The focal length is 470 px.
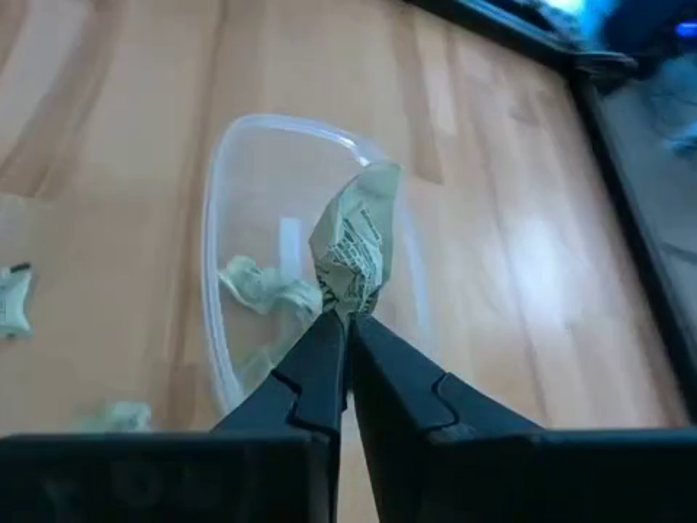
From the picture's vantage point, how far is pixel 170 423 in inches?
7.15

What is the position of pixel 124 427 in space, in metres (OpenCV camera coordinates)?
(-0.083, 0.062, 0.168)

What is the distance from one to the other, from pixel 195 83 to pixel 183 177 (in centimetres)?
6.8

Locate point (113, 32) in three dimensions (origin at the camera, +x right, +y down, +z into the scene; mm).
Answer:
(-132, -129, 254)

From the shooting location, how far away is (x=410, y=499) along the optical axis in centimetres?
6.4

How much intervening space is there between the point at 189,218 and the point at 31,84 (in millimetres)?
101

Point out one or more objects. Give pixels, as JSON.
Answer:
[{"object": "shallow clear plastic tub", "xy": [230, 189]}]

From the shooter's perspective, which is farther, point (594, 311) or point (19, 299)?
point (594, 311)

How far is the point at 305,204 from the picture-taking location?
26.4cm

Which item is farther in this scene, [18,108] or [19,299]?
[18,108]

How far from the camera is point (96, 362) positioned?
0.18 m

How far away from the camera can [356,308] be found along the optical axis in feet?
0.37

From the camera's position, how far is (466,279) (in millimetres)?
300

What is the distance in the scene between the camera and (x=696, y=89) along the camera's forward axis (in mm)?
2618

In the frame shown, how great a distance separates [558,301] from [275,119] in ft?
0.75

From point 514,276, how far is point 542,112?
0.669 feet

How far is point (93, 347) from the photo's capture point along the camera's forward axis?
0.589ft

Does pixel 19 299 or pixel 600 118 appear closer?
pixel 19 299
